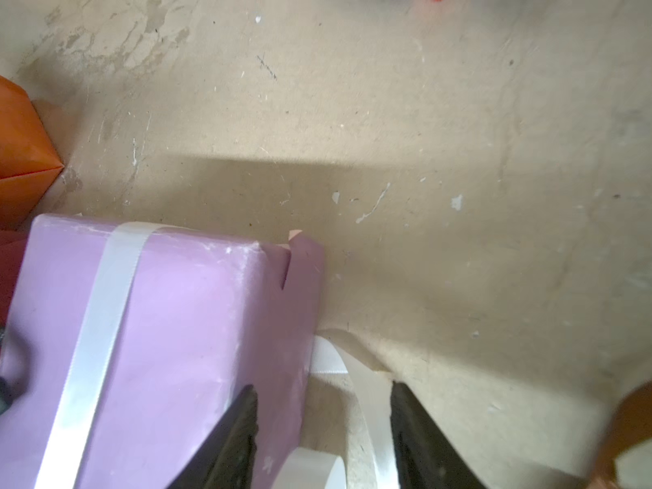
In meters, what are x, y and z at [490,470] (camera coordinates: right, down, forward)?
(0.079, 0.100, 0.132)

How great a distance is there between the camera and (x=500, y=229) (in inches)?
5.81

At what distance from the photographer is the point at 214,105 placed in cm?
22.4

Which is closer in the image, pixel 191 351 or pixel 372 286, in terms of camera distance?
pixel 191 351

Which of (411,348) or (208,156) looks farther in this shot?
(208,156)

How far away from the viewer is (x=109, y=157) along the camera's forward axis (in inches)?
9.92

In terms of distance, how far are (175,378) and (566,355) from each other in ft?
0.562

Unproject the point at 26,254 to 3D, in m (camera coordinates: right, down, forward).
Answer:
(-0.150, 0.005, 0.135)

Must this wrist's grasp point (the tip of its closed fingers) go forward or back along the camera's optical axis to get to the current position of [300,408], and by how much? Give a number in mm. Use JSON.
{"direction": "forward", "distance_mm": 56}

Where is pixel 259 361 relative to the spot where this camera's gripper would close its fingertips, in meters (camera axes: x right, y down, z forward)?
(-0.025, -0.008, 0.011)

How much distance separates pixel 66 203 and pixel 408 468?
34.1 centimetres

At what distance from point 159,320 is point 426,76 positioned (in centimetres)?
19.2

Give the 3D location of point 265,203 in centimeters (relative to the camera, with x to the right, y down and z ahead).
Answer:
(-4.3, -2.7, 19.4)

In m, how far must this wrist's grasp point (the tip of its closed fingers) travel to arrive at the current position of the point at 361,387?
0.063

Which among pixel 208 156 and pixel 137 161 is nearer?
pixel 208 156

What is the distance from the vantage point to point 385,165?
0.565 ft

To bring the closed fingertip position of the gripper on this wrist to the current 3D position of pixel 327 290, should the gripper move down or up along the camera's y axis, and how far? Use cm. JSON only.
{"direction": "up", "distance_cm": 2.4}

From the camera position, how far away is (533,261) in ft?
0.462

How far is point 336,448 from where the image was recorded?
15.3cm

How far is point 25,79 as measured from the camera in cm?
32.3

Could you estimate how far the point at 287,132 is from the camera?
0.198 meters

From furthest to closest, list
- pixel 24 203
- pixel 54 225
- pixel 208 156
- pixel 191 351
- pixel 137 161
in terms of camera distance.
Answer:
1. pixel 24 203
2. pixel 137 161
3. pixel 208 156
4. pixel 54 225
5. pixel 191 351

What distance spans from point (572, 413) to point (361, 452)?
0.334ft

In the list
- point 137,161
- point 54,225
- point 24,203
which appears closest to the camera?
point 54,225

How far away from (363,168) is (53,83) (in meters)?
0.375

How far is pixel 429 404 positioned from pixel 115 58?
39.3 centimetres

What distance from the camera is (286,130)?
0.199 metres
